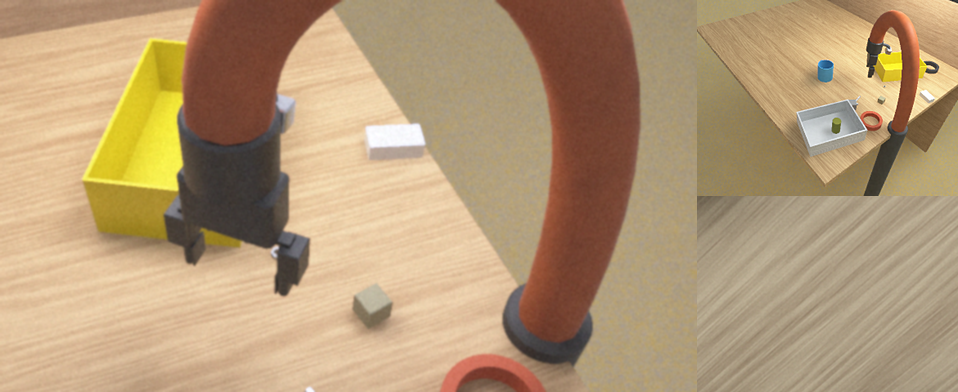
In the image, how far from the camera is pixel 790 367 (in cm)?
23.8

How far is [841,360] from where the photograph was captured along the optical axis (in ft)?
0.771

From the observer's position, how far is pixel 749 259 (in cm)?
23.0

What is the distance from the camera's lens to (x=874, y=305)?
22.8 centimetres

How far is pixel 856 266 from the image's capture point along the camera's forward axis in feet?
0.738

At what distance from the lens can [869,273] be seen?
0.225 metres

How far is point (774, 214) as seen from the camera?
0.224m
